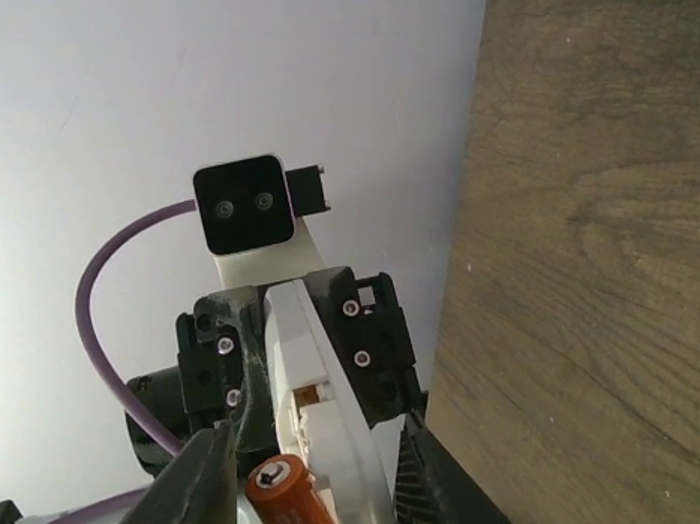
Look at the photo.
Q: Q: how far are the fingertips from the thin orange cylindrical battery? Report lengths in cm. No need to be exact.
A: roughly 1 centimeter
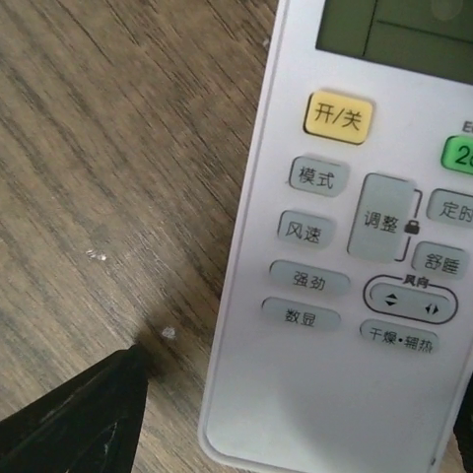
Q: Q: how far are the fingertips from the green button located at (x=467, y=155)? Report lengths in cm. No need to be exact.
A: roughly 6 centimeters
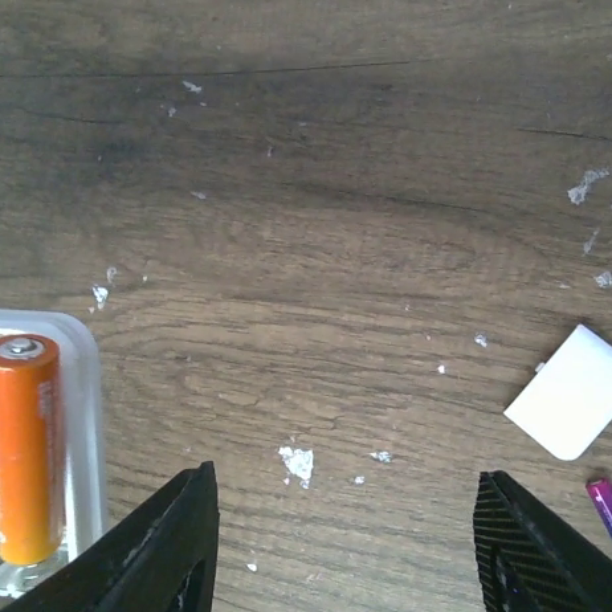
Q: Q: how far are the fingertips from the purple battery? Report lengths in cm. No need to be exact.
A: roughly 17 centimeters
